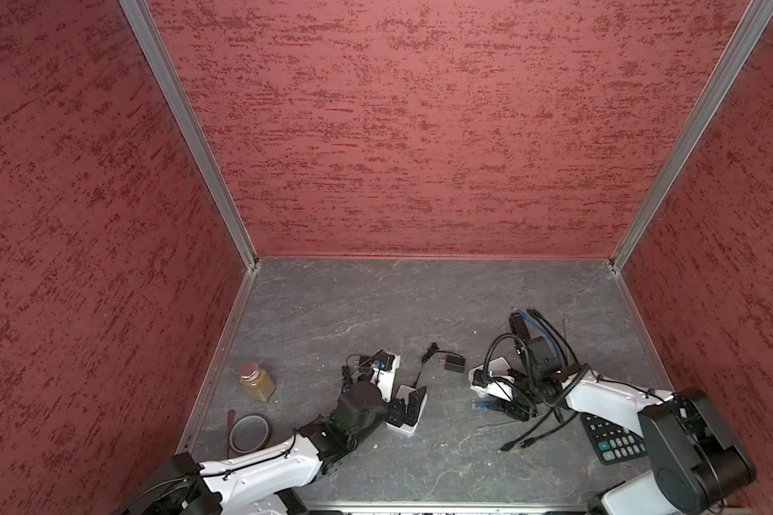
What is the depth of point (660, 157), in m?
1.011
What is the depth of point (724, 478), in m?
0.450
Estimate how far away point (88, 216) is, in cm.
65.8
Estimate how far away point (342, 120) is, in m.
0.915
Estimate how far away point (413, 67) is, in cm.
82.6
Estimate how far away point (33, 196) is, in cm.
56.1
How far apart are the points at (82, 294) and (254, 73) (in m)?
0.563
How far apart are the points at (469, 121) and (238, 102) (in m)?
0.542
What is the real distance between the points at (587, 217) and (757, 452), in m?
0.693
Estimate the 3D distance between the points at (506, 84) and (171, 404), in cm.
104.6
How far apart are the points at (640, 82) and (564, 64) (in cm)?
18.7
